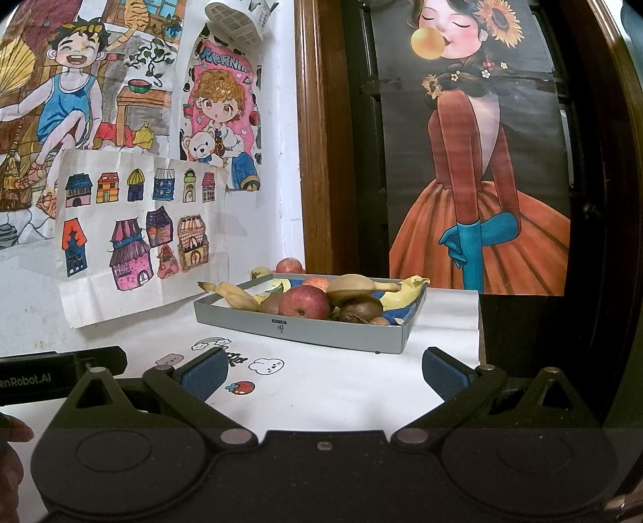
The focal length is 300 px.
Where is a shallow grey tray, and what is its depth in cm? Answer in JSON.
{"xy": [373, 338], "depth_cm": 34.8}
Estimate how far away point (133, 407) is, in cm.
5.8
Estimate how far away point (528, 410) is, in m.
0.06
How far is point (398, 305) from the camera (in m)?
0.52
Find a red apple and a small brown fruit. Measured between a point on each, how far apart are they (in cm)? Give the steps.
Red apple: pixel (309, 302), depth: about 39.1 cm
Small brown fruit: pixel (360, 309), depth: about 39.7 cm
Offset across the image: about 6.9 cm
Depth offset = 39.7 - 39.1 = 0.6 cm
Total distance = sqrt(offset across the image^2 + depth offset^2) = sqrt(6.9^2 + 0.6^2) = 6.9 cm
